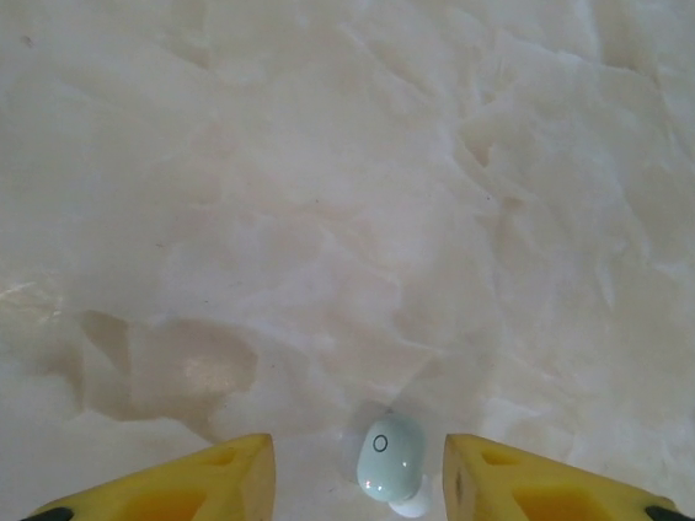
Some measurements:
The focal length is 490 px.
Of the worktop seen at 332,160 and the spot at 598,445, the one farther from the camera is the spot at 598,445.
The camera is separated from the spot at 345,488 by 0.123 meters.
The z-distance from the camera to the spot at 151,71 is 0.117 meters.
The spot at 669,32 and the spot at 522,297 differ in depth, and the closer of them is the spot at 522,297.
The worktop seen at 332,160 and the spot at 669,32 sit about 0.166 meters from each other.
